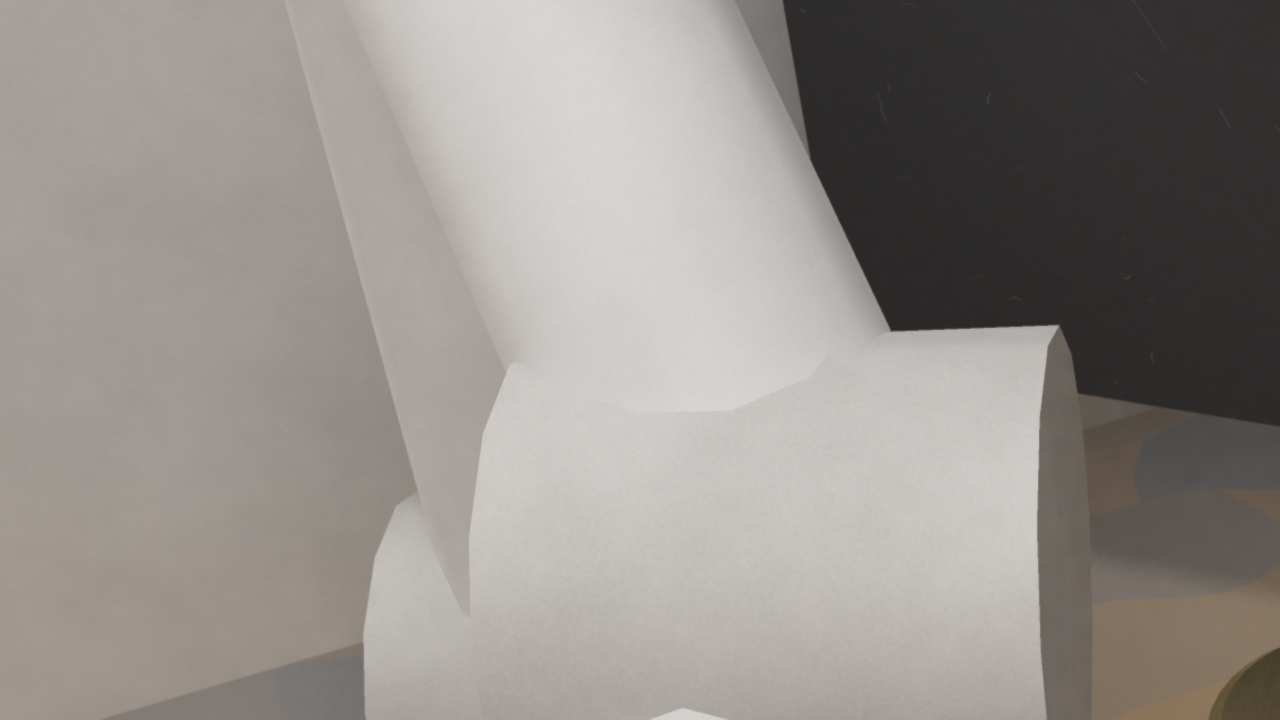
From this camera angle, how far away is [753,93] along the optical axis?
1.733ft

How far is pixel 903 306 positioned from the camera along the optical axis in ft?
2.67

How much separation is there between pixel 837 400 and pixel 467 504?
0.20 m

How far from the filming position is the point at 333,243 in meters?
0.82

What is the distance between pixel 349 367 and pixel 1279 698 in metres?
0.33

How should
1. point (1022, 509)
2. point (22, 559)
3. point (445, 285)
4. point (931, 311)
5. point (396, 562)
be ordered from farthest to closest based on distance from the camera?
1. point (22, 559)
2. point (931, 311)
3. point (396, 562)
4. point (445, 285)
5. point (1022, 509)

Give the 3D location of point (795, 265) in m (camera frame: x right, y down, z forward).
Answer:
(0.031, -0.019, 0.512)

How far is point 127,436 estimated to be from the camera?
2.768 feet

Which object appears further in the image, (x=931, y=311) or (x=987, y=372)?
(x=931, y=311)

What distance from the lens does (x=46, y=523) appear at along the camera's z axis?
0.85 meters

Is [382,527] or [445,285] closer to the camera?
[445,285]

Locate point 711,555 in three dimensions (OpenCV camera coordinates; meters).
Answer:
(0.013, 0.037, 0.484)

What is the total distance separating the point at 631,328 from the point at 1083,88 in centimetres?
26.8

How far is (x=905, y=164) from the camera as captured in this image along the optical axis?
2.554 feet

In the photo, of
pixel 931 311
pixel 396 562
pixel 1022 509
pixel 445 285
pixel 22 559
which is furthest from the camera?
pixel 22 559

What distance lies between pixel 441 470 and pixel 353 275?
6.72 inches

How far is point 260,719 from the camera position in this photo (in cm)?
88.8

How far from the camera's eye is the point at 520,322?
520 millimetres

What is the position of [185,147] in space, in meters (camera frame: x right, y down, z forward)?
(-0.139, -0.065, 0.792)

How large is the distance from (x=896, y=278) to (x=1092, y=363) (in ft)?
0.22

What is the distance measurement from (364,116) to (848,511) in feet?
0.63

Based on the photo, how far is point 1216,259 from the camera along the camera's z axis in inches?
29.27

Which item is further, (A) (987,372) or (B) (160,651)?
(B) (160,651)
